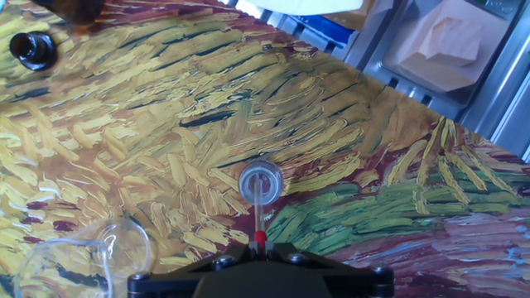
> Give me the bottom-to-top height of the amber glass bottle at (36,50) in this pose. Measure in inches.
1.0
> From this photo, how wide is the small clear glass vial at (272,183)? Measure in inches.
1.7
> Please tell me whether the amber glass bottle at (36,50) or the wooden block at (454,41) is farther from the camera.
amber glass bottle
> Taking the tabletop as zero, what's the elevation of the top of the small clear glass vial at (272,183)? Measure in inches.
2.7
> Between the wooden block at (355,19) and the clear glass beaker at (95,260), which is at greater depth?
clear glass beaker
